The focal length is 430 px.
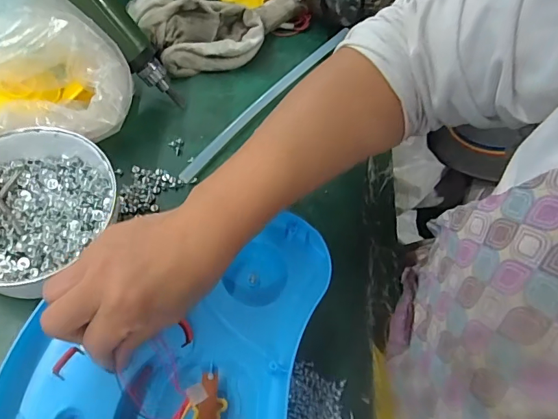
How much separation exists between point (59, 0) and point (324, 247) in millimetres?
318

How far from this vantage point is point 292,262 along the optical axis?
1.177ft

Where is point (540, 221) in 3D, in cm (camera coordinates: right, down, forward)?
(12.2, 0.6, 21.9)

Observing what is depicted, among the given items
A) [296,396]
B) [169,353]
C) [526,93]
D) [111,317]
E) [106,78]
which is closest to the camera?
[111,317]

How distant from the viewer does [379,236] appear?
1.444 feet

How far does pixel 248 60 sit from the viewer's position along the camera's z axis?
0.49 metres

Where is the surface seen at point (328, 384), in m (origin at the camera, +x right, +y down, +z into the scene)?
(0.036, 0.138, 0.346)

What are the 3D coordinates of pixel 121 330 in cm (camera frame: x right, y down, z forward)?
(-9.6, 7.2, 24.8)

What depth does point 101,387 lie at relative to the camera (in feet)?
0.94

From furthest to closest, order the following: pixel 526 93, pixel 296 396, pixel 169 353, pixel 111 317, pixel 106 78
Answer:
pixel 106 78
pixel 296 396
pixel 169 353
pixel 526 93
pixel 111 317

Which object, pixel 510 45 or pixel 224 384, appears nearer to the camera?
pixel 510 45

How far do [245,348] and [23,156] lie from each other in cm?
26.5

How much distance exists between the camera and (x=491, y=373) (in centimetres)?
22.0

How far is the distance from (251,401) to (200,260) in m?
0.12

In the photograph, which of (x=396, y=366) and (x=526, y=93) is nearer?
(x=526, y=93)

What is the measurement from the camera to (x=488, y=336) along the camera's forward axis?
22.4 cm

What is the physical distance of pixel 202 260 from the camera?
26.8 cm

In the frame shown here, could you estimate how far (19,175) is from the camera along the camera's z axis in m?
0.36

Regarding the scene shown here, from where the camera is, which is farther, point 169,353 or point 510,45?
point 169,353

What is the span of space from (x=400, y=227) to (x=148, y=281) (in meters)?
0.65

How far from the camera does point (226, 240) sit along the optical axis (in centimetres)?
27.8

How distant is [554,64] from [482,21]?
5.0cm

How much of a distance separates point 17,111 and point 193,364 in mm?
263
